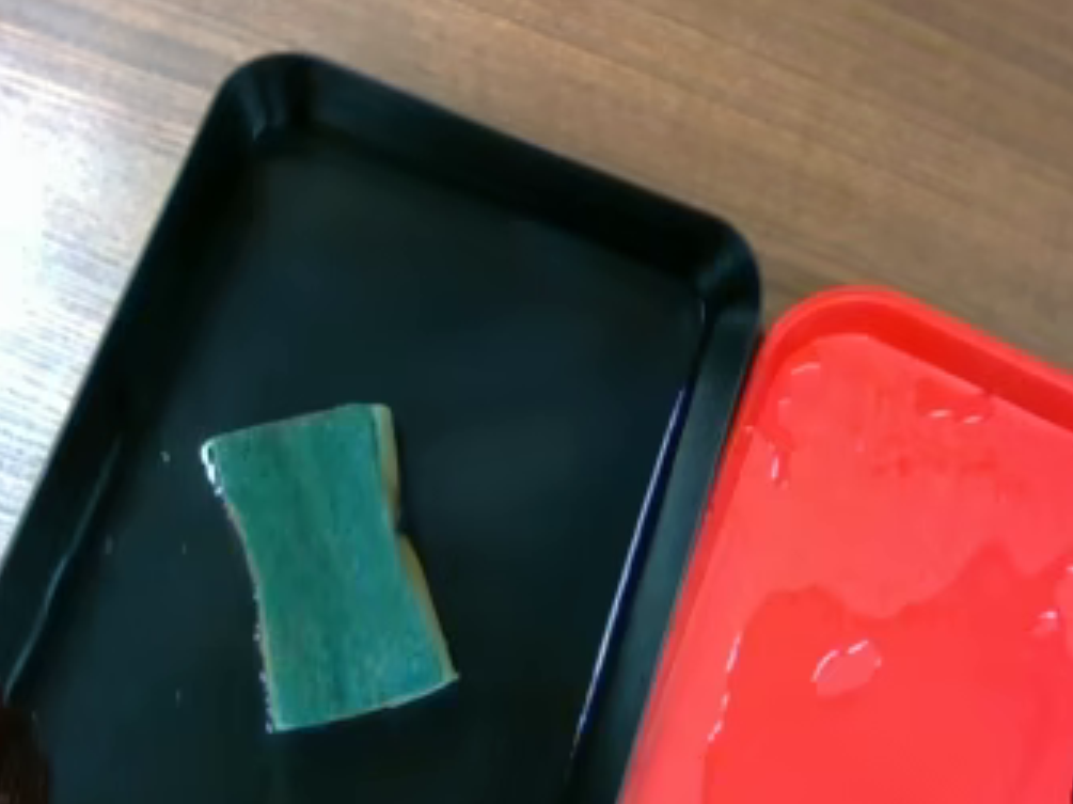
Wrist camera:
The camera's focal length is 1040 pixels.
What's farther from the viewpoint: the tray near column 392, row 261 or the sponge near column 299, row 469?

The tray is the more distant one.

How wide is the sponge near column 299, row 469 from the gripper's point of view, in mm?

That'd be about 46 mm.

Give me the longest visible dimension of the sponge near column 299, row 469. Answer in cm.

Estimated 8.9 cm.

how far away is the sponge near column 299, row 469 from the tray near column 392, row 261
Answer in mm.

Around 86 mm.

